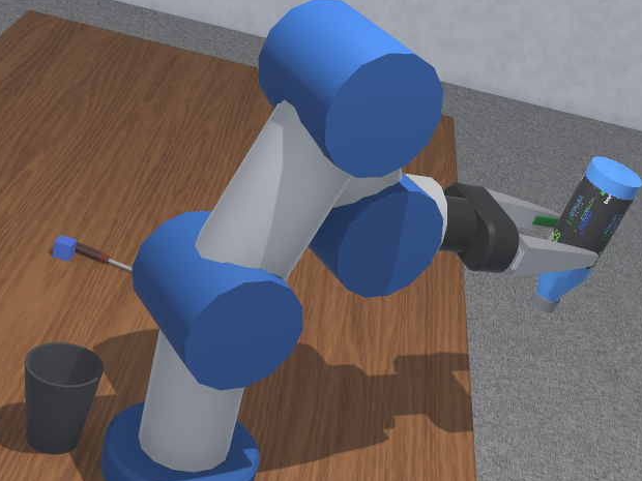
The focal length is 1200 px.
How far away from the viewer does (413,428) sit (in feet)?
4.134

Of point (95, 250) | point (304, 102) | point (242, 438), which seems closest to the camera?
point (304, 102)

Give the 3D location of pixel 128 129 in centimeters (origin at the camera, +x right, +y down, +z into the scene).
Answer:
(-28.2, -16.3, 177.0)

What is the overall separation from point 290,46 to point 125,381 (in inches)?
16.98

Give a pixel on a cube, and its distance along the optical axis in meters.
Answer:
(64, 247), 1.393 meters

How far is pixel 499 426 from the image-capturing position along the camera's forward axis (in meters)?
2.672

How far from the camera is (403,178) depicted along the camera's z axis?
1041 mm

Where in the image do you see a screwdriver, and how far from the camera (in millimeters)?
[97, 254], 1410 millimeters

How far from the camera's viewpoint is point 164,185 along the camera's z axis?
5.360ft

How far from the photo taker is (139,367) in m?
1.244

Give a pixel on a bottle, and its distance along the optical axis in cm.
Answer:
[587,224], 118.2 cm

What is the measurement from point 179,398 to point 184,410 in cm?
1.1

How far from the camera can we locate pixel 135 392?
1205mm

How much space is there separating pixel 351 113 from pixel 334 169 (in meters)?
0.060

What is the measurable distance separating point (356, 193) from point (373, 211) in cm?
2.0

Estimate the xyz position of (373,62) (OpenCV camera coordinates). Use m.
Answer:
(0.039, -0.134, 0.903)

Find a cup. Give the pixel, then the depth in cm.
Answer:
(55, 402), 105.7 cm

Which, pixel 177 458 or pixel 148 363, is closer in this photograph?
pixel 177 458

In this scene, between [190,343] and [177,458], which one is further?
[177,458]

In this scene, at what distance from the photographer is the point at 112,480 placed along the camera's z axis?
1.060 metres

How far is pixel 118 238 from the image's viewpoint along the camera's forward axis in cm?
147.6
